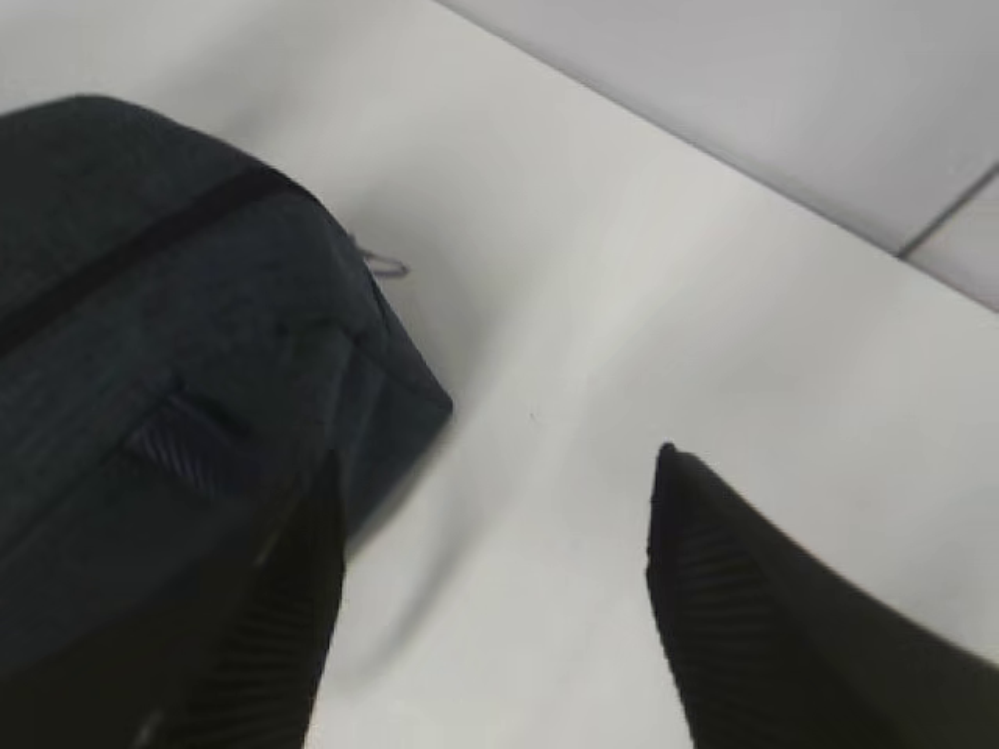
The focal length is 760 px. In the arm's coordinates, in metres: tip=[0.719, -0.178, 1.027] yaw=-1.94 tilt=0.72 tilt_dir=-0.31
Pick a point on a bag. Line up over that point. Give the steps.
Bag: pixel (172, 326)
Where the gripper would land: (512, 550)
Gap right in the image ≈ -0.090 m
Gap up in the image ≈ 0.055 m
Image right, in the arm's axes = (cos(yaw), sin(yaw)) = (cos(-1.94), sin(-1.94)) = (-0.361, -0.933)
Image up, in the arm's axes = (-sin(yaw), cos(yaw)) = (0.933, -0.361)
Move = gap right * image right + gap up * image up = -0.090 * (-0.361, -0.933) + 0.055 * (0.933, -0.361) = (0.084, 0.064) m
Target = tip + move = (0.719, -0.178) + (0.084, 0.064) = (0.803, -0.114) m
Length of the move = sqrt(0.084^2 + 0.064^2) = 0.106 m
Lined up before the move (within 0.02 m)? 0.106 >= 0.02, so no
